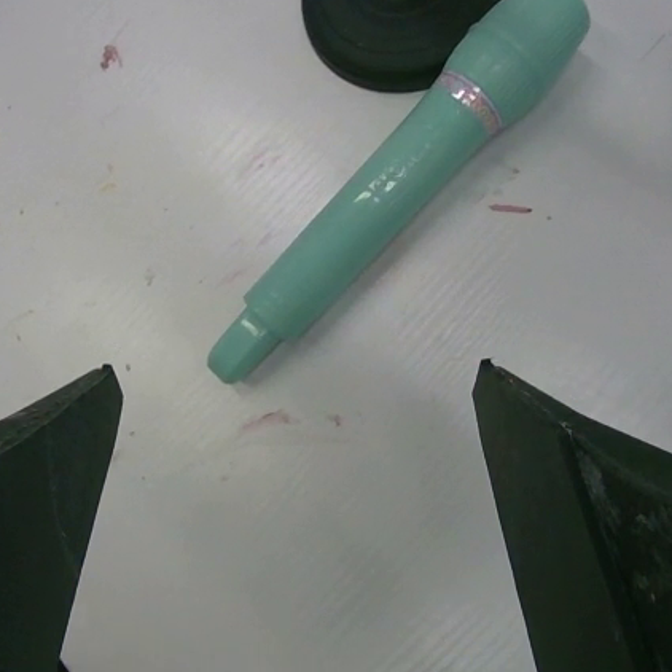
### Still short of the mint-green microphone at <513, 54> after the jaws advance 300 millimeters straight ahead?
(A) No (B) Yes
A

### Is the mint-green microphone at <513, 54> located on the left relative to the gripper in this image?
(A) Yes (B) No
B

